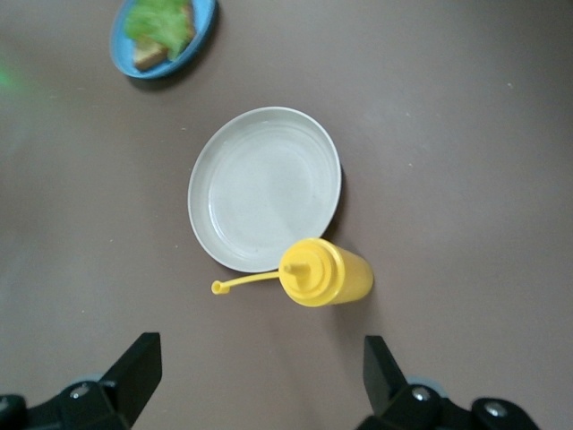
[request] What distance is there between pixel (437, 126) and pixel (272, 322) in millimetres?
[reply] About 279 mm.
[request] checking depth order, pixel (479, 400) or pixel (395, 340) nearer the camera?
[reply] Pixel (479, 400).
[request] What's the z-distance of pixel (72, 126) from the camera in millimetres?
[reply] About 584 mm.
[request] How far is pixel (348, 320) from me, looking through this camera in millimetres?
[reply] About 362 mm.
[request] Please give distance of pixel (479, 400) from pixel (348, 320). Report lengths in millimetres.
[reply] About 268 mm.
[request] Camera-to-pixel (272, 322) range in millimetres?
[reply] About 395 mm.
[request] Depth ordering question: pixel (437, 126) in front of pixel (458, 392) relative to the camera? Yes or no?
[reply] No.
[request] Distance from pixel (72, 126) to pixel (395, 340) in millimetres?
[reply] About 599 mm.
